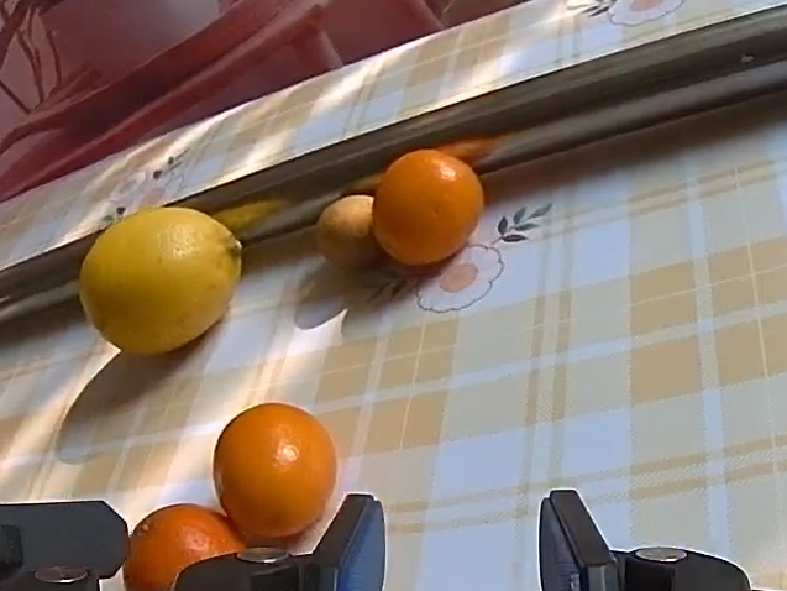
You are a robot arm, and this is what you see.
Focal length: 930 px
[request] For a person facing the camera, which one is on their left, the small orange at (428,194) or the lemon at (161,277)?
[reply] The small orange.
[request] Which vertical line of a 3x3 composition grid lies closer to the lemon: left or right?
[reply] Left.
